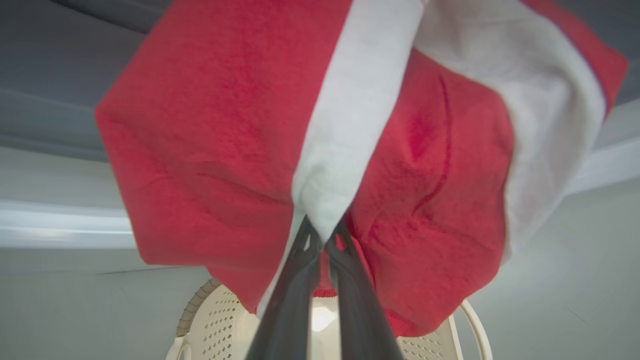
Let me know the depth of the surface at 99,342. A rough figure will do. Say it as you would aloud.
thirty centimetres
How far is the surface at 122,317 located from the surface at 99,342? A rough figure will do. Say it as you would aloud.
four centimetres
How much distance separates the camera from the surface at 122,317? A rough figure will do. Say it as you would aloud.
thirty-one centimetres
